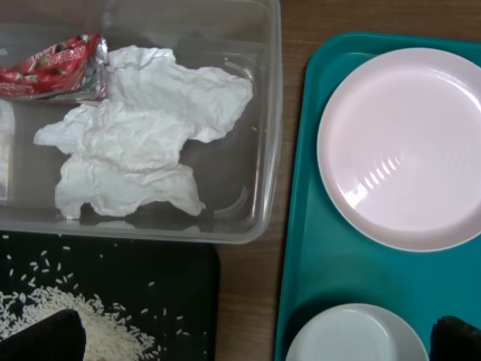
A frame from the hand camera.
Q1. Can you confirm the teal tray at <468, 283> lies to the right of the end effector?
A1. Yes

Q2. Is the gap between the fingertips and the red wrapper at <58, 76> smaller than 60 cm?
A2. Yes

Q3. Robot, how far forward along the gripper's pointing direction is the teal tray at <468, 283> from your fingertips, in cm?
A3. 20.6 cm

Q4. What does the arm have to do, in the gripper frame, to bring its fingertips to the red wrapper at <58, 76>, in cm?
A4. Left 17.7 cm, up 3.2 cm, forward 26.3 cm

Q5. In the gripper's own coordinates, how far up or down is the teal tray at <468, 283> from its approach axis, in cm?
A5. Down 15.0 cm

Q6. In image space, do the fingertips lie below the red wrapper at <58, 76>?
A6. Yes

